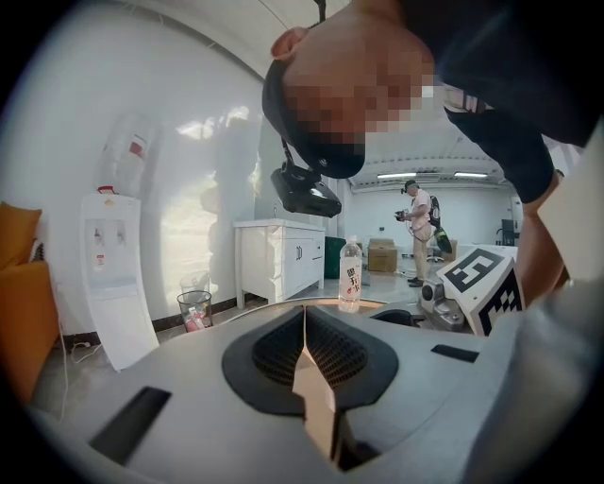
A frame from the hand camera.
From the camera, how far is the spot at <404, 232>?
About 450.4 centimeters.
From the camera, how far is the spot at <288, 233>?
About 119.2 centimeters.
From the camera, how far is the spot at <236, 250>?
About 128.6 centimeters.
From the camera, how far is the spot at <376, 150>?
About 322.7 centimeters.
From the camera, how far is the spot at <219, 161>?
About 112.6 centimeters.
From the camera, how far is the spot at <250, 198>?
About 148.4 centimeters.
